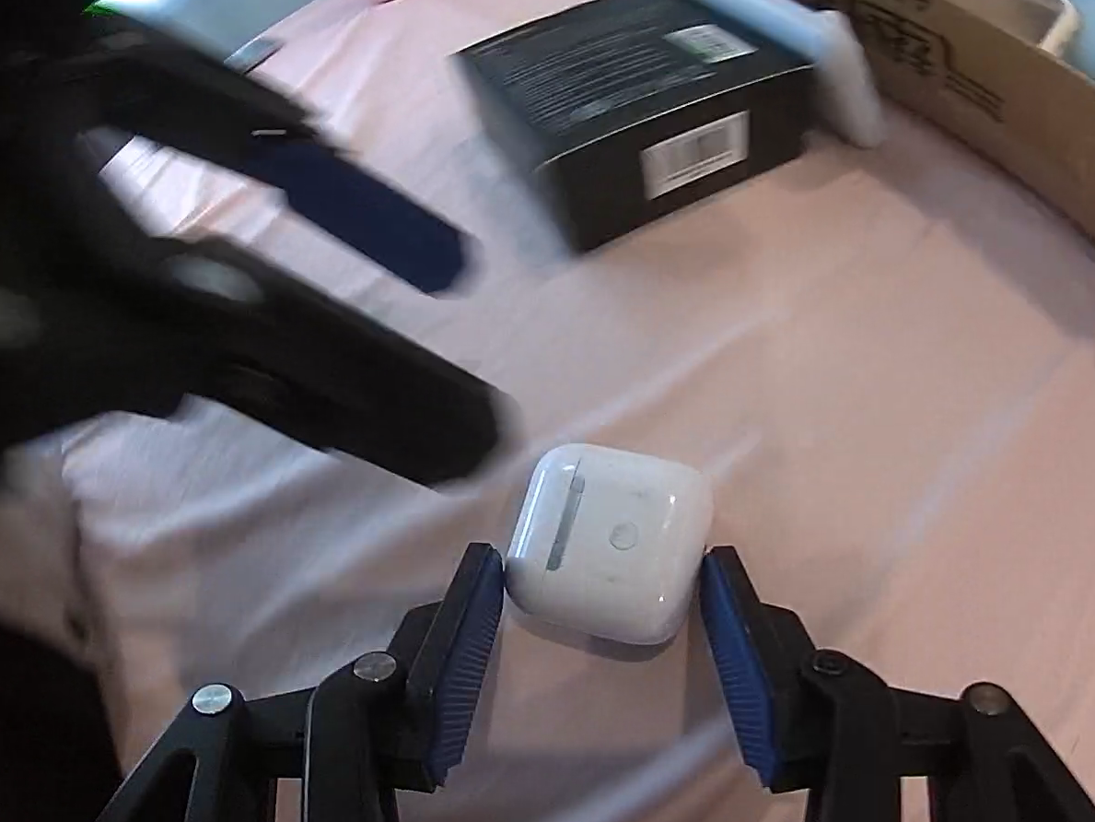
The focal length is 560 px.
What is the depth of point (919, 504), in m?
0.123
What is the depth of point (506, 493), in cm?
14.3
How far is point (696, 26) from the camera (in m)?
0.174
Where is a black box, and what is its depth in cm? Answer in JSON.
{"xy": [646, 114], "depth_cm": 15.2}
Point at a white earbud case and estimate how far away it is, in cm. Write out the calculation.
Position in the image: (607, 543)
Edges: (515, 521), (701, 565)
Size in the image = √((701 - 515)² + (565 - 521)²) = 191 px
True size ≈ 4.1 cm
Distance from the camera = focal length · true size / size in the image = 560 · 4.1 / 191 = 12.0 cm
